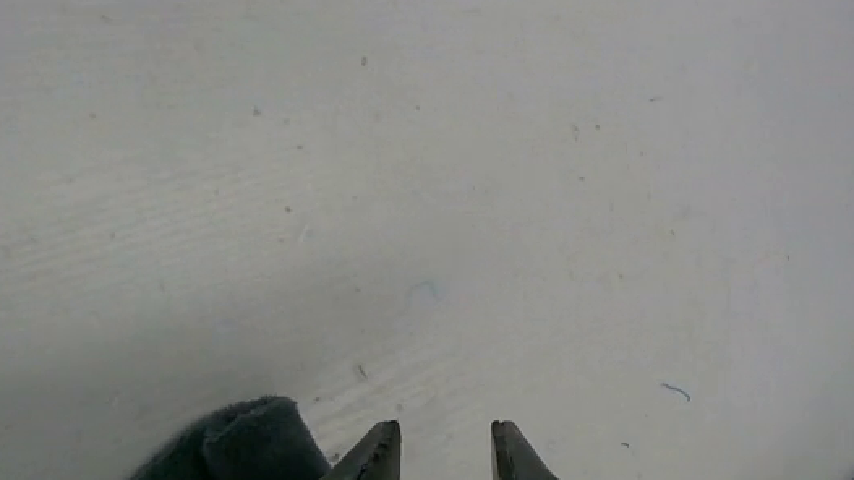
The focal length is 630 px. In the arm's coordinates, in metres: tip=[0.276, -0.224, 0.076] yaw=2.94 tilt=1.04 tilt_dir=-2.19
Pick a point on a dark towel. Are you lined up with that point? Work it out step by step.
Dark towel: at (250, 456)
Spot straight below the gripper: (332, 411)
Error right in the image ≈ -0.035 m
Error up in the image ≈ -0.008 m
Image right, in the arm's axes = (cos(yaw), sin(yaw)) = (cos(2.94), sin(2.94)) = (-0.980, 0.200)
Image up, in the arm's axes = (-sin(yaw), cos(yaw)) = (-0.200, -0.980)
Move = error right × image right + error up × image up = -0.035 × (-0.980, 0.200) + (-0.008) × (-0.200, -0.980) = (0.036, 0.001) m
Target = tip + move = (0.276, -0.224) + (0.036, 0.001) = (0.312, -0.223) m
Length of the move = √(0.036² + 0.001²) = 0.036 m
Lined up (within 0.02 m)? 0.036 ≥ 0.02, so no
